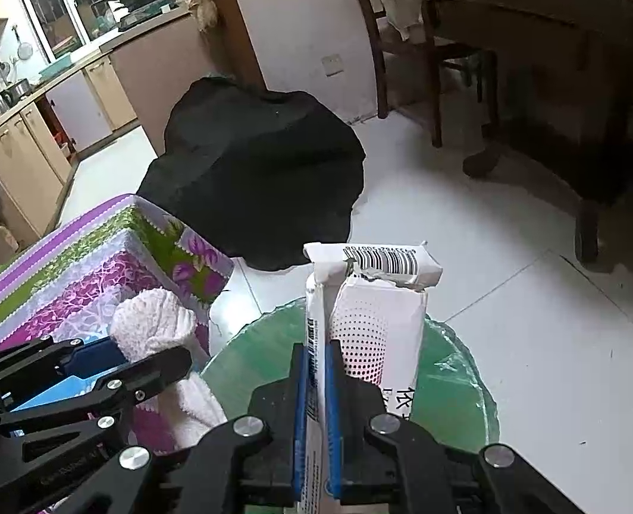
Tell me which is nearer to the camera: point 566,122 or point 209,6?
point 566,122

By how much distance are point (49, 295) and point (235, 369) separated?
0.30 metres

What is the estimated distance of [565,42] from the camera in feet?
1.47

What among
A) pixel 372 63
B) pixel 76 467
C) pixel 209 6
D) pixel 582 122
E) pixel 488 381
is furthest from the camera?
pixel 372 63

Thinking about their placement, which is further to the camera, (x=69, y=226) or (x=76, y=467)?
(x=69, y=226)

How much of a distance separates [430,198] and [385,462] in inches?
45.34

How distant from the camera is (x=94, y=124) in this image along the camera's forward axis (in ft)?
8.36

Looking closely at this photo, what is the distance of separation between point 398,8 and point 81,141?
286.9 centimetres

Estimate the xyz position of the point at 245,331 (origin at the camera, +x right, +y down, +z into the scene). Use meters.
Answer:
(-0.064, 0.067, 0.318)

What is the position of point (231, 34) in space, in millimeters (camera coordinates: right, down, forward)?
(-348, -912, 1261)

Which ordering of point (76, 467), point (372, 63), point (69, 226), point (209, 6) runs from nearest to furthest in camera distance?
point (76, 467), point (69, 226), point (209, 6), point (372, 63)

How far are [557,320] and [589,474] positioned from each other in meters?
0.38

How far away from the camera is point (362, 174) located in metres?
1.31

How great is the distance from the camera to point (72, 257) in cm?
44.0

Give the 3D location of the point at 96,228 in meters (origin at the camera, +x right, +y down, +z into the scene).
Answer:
(-0.335, -0.046, 0.484)

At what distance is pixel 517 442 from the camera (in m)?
0.57

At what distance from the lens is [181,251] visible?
1.966 feet

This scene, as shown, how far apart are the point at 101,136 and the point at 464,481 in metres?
3.38

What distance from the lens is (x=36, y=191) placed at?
5.506 feet

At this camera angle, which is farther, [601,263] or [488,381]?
[601,263]

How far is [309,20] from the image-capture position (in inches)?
50.34

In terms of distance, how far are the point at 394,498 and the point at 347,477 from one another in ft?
0.04

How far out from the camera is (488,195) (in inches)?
42.44
